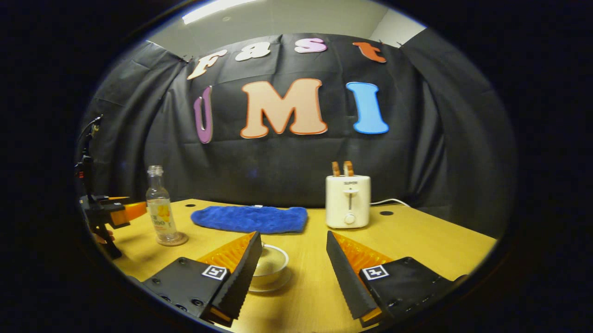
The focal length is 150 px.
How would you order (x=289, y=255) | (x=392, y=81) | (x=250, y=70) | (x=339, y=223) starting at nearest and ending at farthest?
1. (x=289, y=255)
2. (x=339, y=223)
3. (x=392, y=81)
4. (x=250, y=70)

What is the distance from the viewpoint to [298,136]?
0.66 meters

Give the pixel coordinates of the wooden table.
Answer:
[416, 250]

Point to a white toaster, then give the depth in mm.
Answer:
(347,201), 400 mm

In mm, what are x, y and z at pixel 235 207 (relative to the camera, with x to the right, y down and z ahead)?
(-242, 167, 530)

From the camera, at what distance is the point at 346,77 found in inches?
24.47

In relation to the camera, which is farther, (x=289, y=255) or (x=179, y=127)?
(x=179, y=127)

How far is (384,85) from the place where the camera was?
1.914 ft

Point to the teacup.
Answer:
(273, 264)

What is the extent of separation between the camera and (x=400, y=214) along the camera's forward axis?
46.0 cm

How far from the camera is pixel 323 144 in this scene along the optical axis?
0.65 m

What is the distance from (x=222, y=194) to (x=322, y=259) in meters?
0.67

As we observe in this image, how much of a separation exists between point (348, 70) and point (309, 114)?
0.41 meters

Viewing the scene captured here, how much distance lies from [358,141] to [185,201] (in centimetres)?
101.6

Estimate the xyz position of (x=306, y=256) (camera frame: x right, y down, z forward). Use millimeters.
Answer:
(21, 207, 266)

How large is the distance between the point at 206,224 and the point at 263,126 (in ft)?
1.76

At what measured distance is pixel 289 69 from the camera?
0.66 m

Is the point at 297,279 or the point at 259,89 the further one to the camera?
the point at 259,89

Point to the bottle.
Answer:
[160, 208]

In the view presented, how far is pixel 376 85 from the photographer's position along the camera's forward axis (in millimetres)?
593

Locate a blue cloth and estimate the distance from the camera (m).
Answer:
(250,218), 0.459 m

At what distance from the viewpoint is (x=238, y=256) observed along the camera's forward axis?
9.1 centimetres
